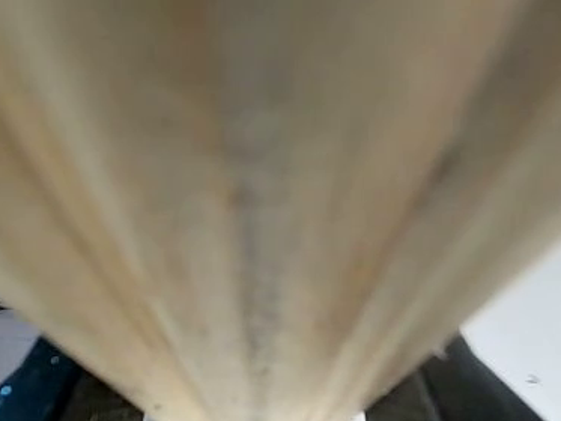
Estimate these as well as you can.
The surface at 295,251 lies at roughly 4 centimeters from the camera.
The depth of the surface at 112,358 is 6 centimeters.
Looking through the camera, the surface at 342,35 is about 4 centimeters away.
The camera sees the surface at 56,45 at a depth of 4 centimeters.
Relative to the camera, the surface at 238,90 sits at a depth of 4 centimeters.
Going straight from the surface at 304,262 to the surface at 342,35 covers 2 centimeters.
